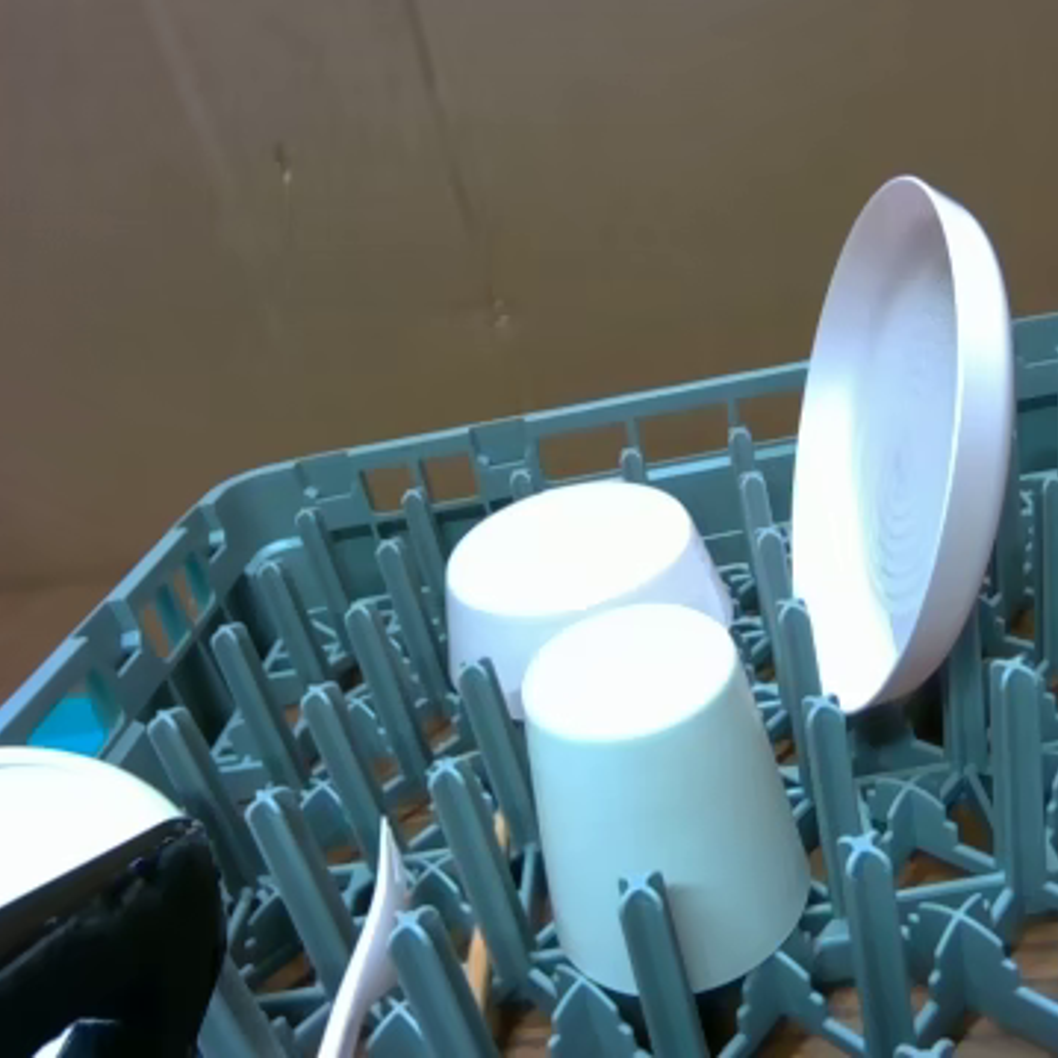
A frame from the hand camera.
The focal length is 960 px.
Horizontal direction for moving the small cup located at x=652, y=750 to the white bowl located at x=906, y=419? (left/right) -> right
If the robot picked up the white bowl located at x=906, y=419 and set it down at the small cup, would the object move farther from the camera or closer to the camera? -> closer
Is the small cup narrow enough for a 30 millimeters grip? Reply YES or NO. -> NO
